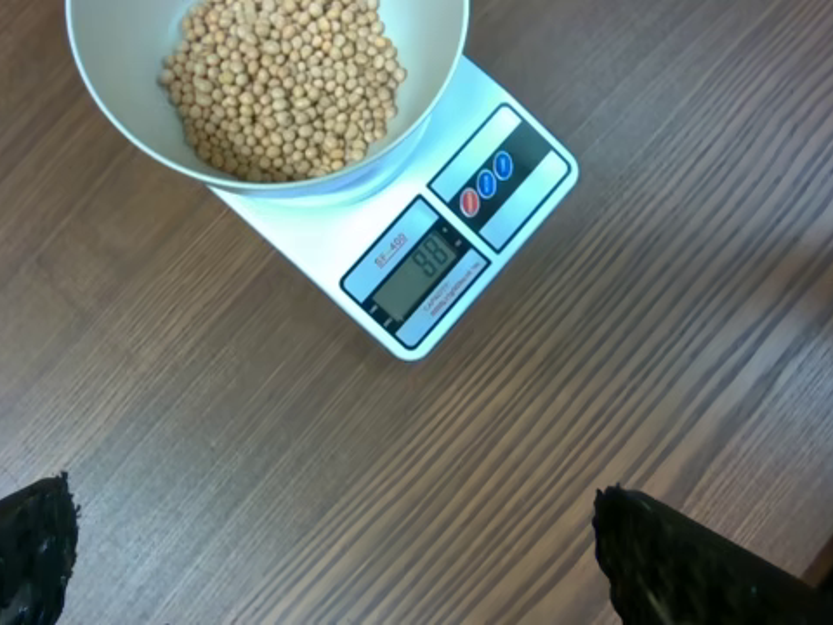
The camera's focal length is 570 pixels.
* **fingers to the scale near [405, 242] forward along the approach axis:** 8.7 in
* **the bowl near [124, 32] alignment move from the gripper's centerline:** 4.1 in left, 3.0 in up
* **sideways move to the scale near [405, 242]:** 1.2 in right
